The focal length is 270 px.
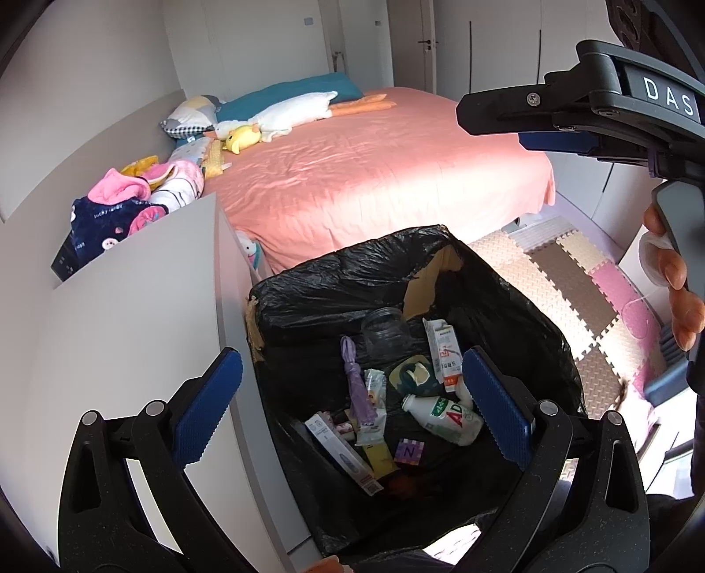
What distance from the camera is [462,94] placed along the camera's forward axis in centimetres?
202.2

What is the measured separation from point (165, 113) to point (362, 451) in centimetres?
221.3

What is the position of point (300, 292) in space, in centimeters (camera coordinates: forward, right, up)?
(39.5, -7.9, -1.8)

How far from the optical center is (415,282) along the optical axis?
1.548 feet

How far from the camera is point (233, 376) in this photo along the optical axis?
0.095m

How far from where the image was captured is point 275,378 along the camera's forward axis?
0.326 meters

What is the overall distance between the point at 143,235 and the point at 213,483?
1.358 feet

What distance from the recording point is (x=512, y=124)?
0.256ft

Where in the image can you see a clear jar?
(385, 330)

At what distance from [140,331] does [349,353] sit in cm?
34.4

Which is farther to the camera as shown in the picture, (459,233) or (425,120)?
(425,120)

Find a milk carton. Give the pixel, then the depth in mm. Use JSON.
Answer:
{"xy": [443, 352], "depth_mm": 467}

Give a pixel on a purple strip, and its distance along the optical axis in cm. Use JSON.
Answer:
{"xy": [357, 388], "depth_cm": 42.9}

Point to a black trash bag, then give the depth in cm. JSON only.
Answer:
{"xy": [365, 282], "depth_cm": 42.1}

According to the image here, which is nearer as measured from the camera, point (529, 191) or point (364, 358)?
point (364, 358)

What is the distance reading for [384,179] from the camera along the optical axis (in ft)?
3.006

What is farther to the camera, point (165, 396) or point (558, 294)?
point (558, 294)

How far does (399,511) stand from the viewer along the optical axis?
0.980 feet

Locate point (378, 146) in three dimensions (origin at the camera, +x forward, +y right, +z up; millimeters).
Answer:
(1088, 104, 586)

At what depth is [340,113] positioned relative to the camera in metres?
1.449

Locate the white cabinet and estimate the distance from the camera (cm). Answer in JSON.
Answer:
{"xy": [132, 317], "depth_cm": 24.9}

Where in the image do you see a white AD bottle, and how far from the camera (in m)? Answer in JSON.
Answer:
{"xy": [441, 417], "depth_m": 0.377}

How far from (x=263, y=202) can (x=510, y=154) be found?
108.8 centimetres
